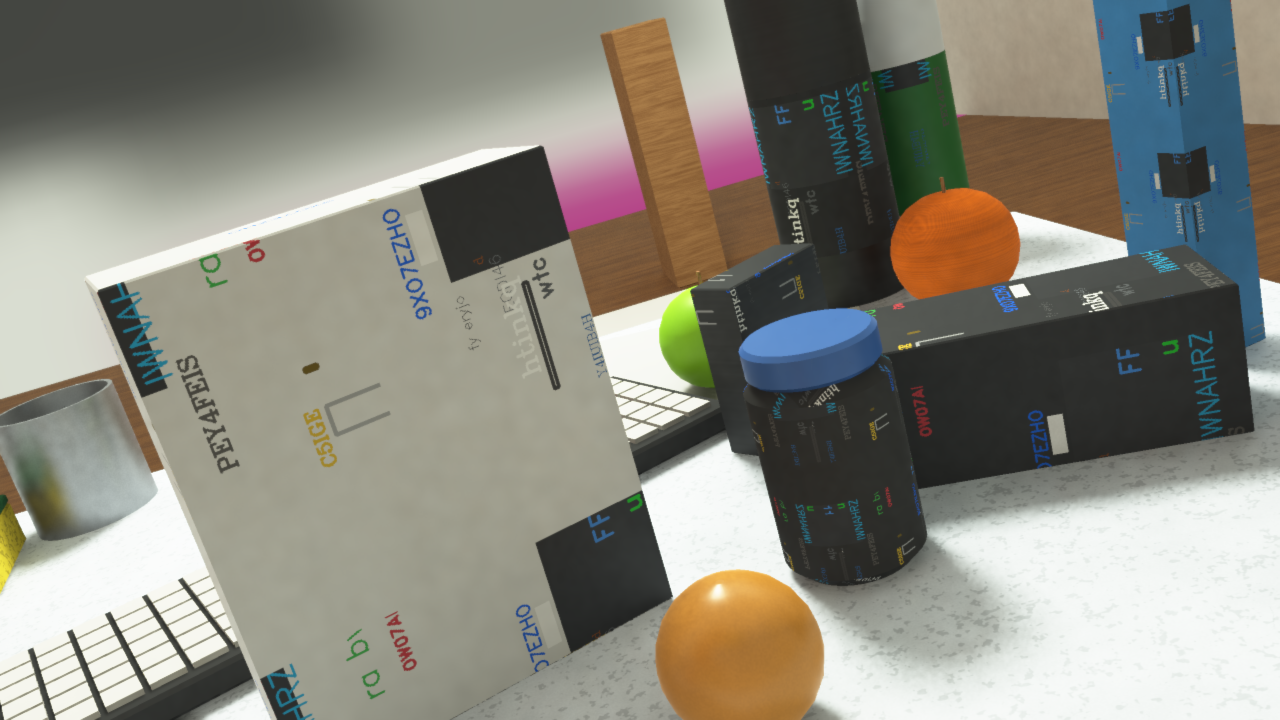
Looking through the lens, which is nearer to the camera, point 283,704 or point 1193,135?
point 283,704

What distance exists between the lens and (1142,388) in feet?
1.607

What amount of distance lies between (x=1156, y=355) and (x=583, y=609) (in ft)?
0.874

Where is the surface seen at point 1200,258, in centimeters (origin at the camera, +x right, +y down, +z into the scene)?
(25.3, -4.6, 51.0)

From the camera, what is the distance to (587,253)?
183.28 inches

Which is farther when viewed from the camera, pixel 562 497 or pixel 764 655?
pixel 562 497

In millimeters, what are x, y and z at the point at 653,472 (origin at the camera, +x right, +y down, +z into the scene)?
(7, 62, 621)

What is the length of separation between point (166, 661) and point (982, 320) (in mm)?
400

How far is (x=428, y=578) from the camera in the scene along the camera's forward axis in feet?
1.406

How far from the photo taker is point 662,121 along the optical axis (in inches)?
139.70

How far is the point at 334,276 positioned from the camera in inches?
15.59

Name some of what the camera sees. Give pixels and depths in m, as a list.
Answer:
- ball (739, 650): 0.353 m
- box (393, 439): 0.414 m

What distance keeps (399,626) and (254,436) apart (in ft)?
0.303

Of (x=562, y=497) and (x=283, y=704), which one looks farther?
(x=562, y=497)

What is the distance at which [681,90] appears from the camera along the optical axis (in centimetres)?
353.3

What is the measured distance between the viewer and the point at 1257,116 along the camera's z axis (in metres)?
3.734

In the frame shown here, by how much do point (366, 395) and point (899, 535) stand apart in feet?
0.700

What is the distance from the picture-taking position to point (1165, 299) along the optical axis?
476 millimetres
